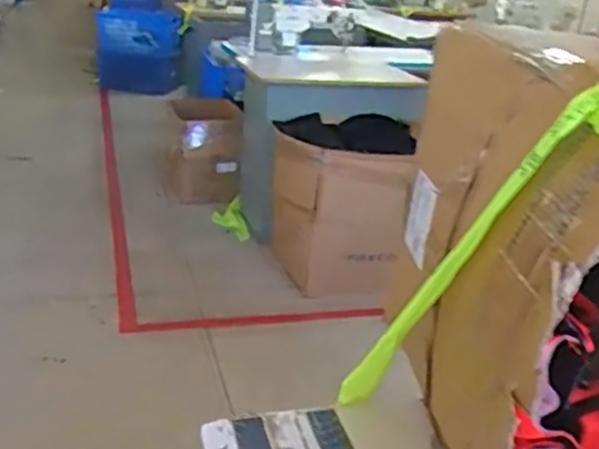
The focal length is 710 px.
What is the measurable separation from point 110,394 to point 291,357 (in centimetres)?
53.3

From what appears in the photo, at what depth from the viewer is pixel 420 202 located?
0.842 metres

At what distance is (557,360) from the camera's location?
55.4 cm

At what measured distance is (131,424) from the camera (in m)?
1.951

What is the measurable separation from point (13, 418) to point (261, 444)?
1305 mm

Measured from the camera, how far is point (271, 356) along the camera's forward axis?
86.08 inches

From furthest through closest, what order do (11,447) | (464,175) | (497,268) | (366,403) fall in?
(11,447)
(366,403)
(464,175)
(497,268)

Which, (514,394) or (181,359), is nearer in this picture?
(514,394)

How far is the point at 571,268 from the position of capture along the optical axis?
1.639 feet

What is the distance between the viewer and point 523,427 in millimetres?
575

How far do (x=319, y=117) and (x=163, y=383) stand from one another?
1.217 m

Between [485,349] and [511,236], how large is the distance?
0.368 ft

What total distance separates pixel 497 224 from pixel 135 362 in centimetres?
173.5

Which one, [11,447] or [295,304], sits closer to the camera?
[11,447]

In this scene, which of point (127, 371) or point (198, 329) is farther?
point (198, 329)

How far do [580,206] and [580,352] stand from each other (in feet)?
0.385

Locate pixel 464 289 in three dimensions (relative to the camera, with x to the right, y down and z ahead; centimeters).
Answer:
(16.1, 6.3, 68.9)

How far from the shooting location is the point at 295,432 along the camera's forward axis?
0.840 m

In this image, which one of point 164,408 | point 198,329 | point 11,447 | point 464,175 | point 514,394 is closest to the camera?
point 514,394

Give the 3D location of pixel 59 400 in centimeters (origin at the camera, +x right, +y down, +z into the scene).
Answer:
(-66.2, 48.7, 197.1)

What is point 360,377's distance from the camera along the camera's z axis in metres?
0.839

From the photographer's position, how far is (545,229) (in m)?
0.559

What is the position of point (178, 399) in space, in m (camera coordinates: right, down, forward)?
(-0.346, 0.499, 2.035)
